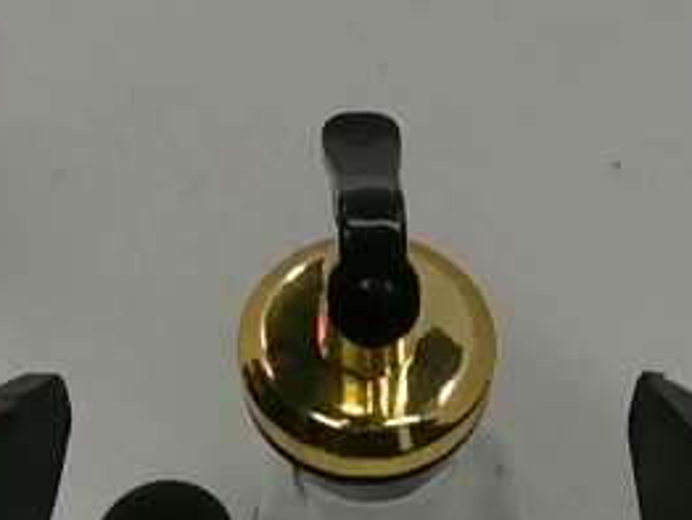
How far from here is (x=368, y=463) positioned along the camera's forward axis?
13.5 centimetres

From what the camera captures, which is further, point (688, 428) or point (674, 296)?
point (674, 296)

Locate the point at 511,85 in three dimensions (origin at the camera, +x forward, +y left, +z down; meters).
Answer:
(0.504, -0.081, -0.085)

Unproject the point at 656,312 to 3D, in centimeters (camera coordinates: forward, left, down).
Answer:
(43.1, -13.1, 2.2)

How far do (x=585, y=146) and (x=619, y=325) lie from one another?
0.10m

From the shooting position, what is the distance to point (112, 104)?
0.52 meters

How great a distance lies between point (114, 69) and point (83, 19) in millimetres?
42

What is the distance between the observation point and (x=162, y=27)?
1.780 ft

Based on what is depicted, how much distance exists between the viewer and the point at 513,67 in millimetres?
510

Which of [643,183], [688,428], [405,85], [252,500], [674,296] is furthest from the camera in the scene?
[405,85]

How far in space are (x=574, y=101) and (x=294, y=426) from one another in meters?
0.39

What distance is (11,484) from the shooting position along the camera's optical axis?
0.13 meters

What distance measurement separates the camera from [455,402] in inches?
5.33

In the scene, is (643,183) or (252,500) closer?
(252,500)

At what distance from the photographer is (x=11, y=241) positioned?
18.70 inches

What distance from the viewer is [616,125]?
486mm

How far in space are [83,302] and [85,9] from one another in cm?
18.1

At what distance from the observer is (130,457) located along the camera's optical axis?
1.358 ft

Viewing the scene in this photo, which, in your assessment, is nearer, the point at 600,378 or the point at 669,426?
the point at 669,426

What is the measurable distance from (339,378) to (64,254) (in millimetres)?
361

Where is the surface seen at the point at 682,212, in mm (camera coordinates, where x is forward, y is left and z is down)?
(457, -151, -21)

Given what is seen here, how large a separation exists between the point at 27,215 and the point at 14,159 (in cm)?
3.5

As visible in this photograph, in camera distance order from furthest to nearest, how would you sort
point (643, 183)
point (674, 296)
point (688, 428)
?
point (643, 183) → point (674, 296) → point (688, 428)
